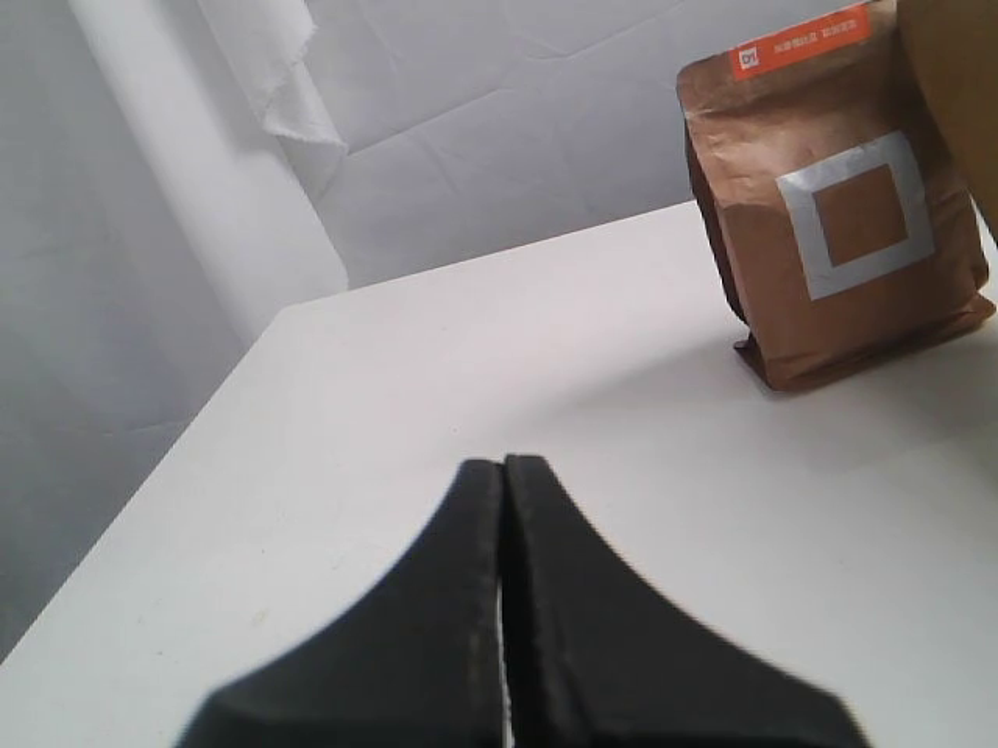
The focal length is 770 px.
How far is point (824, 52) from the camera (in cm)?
34.0
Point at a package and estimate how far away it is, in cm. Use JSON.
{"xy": [830, 190], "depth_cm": 34.8}
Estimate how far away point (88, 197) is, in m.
0.82
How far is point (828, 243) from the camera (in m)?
0.36
